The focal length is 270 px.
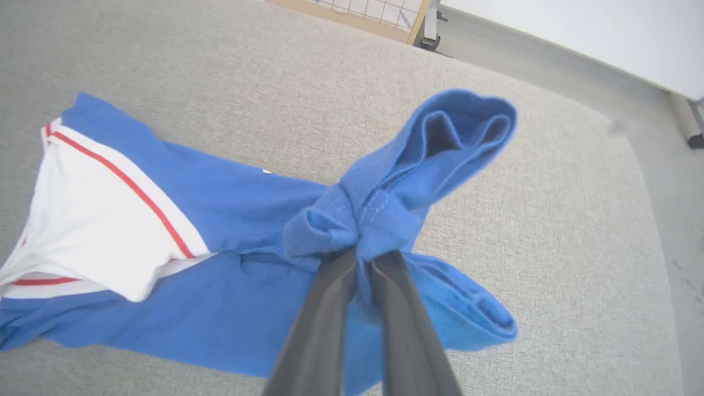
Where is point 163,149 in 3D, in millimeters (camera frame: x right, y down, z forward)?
(-153, -39, 217)

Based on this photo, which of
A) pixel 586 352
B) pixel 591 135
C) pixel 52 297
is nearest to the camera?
pixel 52 297

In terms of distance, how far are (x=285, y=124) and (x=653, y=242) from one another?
0.448 metres

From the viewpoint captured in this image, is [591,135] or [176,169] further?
[591,135]

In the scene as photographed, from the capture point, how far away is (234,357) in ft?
0.625

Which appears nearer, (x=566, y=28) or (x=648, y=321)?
(x=648, y=321)

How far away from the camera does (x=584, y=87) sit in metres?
0.864

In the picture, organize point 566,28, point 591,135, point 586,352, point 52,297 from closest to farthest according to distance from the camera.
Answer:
1. point 52,297
2. point 586,352
3. point 591,135
4. point 566,28

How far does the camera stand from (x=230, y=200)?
0.210m

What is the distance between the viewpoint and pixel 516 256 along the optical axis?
257 millimetres

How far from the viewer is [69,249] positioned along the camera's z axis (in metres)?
0.172

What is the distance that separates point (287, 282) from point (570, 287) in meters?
0.271

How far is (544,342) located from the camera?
23.7 centimetres

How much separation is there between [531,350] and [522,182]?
16.5 cm

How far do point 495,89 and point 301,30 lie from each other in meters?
0.253

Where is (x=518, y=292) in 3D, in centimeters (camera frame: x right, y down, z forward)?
(15.5, 8.7, 24.5)

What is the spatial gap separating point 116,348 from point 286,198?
160 mm

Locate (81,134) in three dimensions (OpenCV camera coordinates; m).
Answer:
(-0.209, -0.050, 0.201)

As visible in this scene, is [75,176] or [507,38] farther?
[507,38]

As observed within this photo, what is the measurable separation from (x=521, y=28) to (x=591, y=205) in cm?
76.5

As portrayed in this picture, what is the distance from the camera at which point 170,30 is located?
0.282 m

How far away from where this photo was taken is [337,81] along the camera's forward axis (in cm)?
29.6

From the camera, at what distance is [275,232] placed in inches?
8.11
